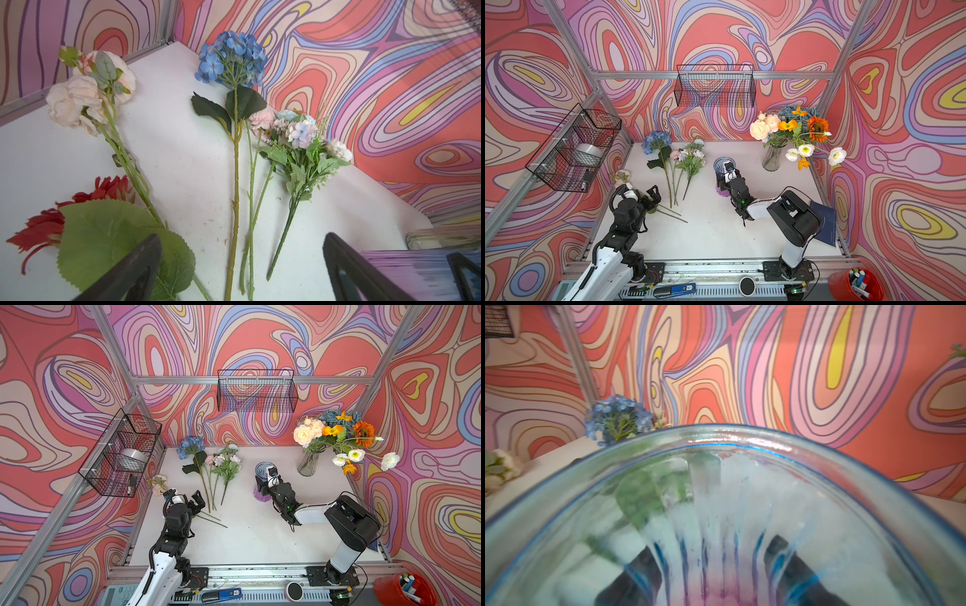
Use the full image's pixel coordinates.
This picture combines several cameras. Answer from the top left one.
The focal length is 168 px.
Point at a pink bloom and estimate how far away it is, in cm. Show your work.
Pixel: (261, 120)
Opposite edges: (257, 135), (265, 109)
Apparent size = √((265 - 257)² + (135 - 109)²) = 27 px
Real size ≈ 6.4 cm
Distance from the camera = focal length · real size / apparent size = 168 · 6.4 / 27 = 39.8 cm
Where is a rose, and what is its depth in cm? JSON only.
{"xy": [88, 99], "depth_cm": 21.2}
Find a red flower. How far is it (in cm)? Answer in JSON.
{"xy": [44, 229], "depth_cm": 12.8}
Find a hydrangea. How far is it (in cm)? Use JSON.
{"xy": [233, 59], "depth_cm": 41.3}
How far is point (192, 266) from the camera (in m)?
0.181
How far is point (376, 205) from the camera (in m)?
0.529
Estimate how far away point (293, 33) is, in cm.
45.5
